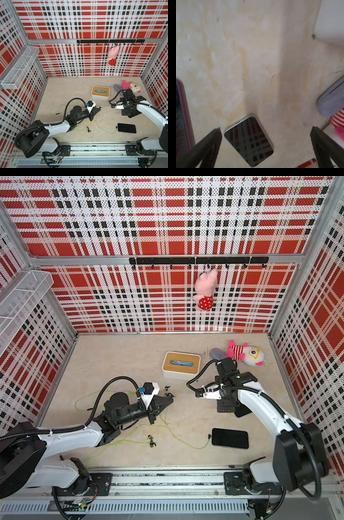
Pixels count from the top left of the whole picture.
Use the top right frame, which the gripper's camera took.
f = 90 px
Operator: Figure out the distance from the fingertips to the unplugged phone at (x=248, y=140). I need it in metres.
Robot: 0.150 m
